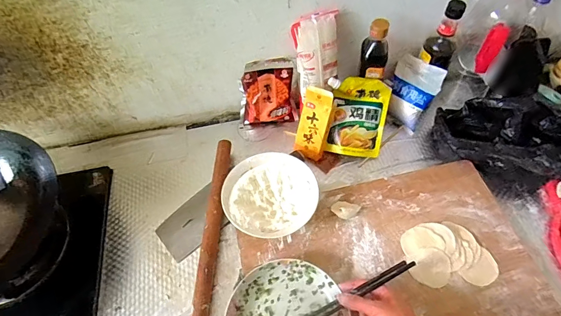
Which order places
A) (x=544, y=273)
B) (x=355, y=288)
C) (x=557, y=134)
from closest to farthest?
(x=355, y=288), (x=544, y=273), (x=557, y=134)

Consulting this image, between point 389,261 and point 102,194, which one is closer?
point 389,261

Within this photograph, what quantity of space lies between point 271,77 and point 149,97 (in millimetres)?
263

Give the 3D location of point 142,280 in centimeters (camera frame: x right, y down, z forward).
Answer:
(-25.1, 22.3, 63.6)

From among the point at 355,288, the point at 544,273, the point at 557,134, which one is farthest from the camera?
the point at 557,134

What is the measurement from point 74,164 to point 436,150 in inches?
31.42

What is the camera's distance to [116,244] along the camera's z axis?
673 mm

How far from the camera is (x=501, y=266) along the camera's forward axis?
59.9 cm

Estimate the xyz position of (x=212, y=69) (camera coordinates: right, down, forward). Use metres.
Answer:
(-0.139, -0.181, 0.718)

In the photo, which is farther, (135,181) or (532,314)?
(135,181)

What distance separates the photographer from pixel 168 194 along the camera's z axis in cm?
73.1

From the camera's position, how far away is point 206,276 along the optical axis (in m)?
0.608

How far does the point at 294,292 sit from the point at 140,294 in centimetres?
27.7

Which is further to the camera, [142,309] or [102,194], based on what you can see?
[102,194]

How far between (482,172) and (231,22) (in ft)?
1.905

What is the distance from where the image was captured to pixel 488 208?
65.4 centimetres

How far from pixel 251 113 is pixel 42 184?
1.382ft

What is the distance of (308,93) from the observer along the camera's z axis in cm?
69.0

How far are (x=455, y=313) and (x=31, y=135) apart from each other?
2.955ft

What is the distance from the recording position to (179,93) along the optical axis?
0.751m

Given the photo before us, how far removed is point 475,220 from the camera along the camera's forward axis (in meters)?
0.644

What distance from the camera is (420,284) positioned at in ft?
1.923

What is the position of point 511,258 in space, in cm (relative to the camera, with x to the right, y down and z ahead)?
(39.6, 17.2, 60.1)
